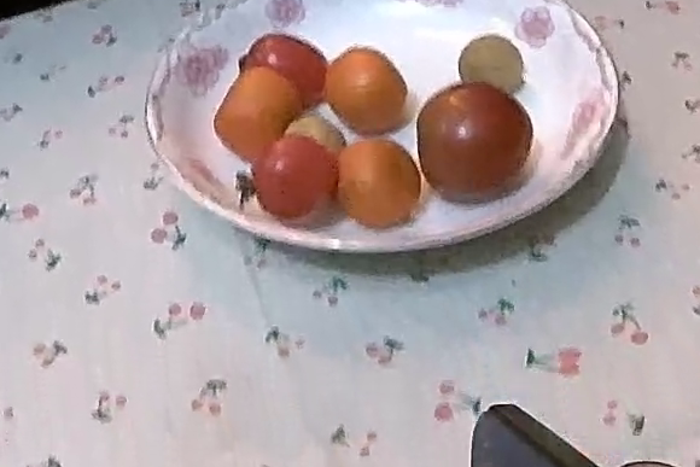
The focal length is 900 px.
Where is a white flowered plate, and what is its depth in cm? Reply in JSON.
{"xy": [413, 9], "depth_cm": 39.9}
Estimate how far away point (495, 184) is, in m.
0.304
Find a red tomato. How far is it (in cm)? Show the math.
Position in the image: (292, 177)
Edges: (265, 209), (325, 149)
Size in pixels = √((325 − 265)² + (209 − 149)²) = 85 px
Actual size ≈ 2.9 cm
Distance = focal length × actual size / size in pixels = 900 × 2.9 / 85 = 30.7 cm
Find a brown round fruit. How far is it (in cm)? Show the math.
Position in the image: (473, 134)
Edges: (474, 83), (474, 199)
Size in pixels = 199 − 83 = 116 px
Actual size ≈ 4.0 cm
Distance = focal length × actual size / size in pixels = 900 × 4.0 / 116 = 31.0 cm
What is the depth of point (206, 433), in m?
0.276
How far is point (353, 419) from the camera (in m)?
0.271
